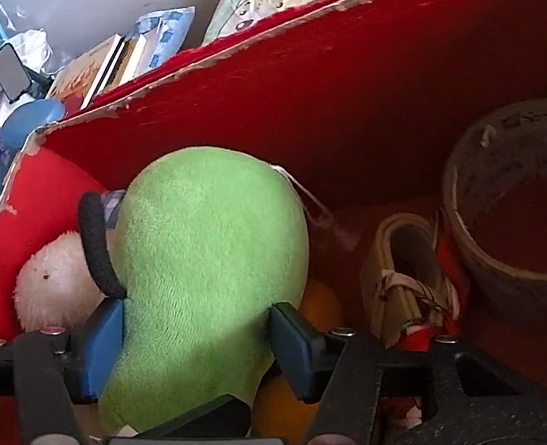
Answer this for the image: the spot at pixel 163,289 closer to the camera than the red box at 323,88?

Yes

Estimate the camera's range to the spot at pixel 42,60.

Roughly 0.690 m

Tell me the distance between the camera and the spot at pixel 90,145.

Roughly 0.241 m

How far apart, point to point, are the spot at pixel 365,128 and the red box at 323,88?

Roughly 0.029 m

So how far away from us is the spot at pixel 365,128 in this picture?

Roughly 0.202 m

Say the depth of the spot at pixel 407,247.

Roughly 0.199 m

